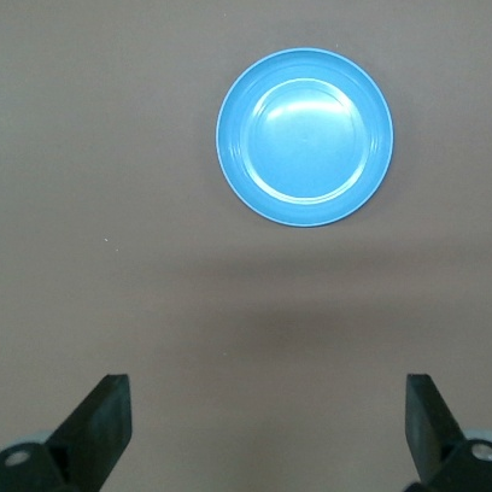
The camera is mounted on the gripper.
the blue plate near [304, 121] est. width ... 20 cm
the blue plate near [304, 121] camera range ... 53 cm
